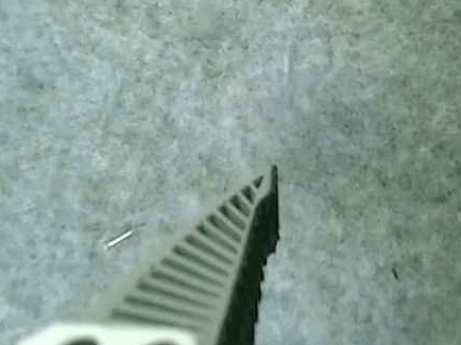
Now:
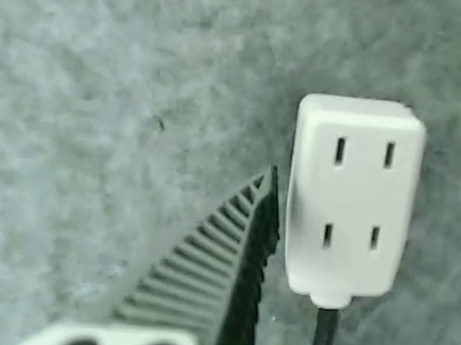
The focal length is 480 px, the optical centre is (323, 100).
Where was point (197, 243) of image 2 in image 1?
on the gripper
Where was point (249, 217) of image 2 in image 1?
on the gripper
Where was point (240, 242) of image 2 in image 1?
on the gripper
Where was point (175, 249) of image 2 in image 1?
on the gripper
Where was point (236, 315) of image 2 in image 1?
on the gripper
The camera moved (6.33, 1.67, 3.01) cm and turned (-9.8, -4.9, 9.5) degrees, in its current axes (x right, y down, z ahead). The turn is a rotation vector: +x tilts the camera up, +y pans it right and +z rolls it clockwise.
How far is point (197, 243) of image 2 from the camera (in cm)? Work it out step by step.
In image 1: it moves with the camera, so can't triangulate
Estimated depth ≈ 9.4 cm
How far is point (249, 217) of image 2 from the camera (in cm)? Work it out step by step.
In image 1: it moves with the camera, so can't triangulate
Estimated depth ≈ 10.0 cm
